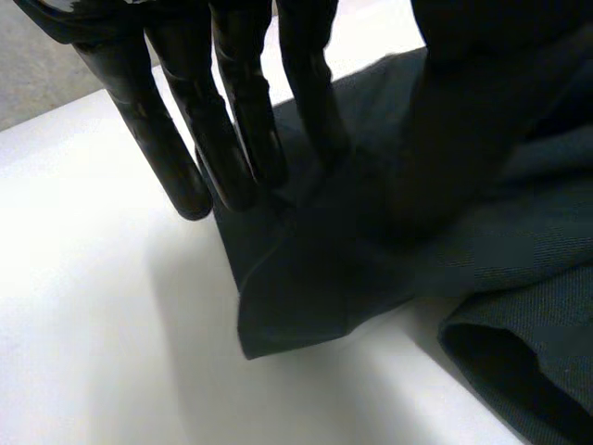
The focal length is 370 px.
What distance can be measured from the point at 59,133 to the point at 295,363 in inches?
15.31

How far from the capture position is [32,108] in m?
0.498

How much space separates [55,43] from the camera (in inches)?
18.59

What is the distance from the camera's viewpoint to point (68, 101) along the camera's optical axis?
1.676ft

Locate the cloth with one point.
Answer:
[371,260]

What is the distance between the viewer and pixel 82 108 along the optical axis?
43.6cm

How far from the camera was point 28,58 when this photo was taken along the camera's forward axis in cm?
46.9

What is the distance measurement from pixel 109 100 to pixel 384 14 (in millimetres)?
337

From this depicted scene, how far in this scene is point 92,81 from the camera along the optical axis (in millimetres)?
511

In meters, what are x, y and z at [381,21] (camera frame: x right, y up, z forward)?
(0.092, 0.224, 0.397)

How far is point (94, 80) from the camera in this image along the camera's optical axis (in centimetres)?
51.2

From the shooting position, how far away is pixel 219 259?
6.90 inches

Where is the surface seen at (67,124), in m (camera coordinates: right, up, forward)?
(-0.258, 0.113, 0.405)
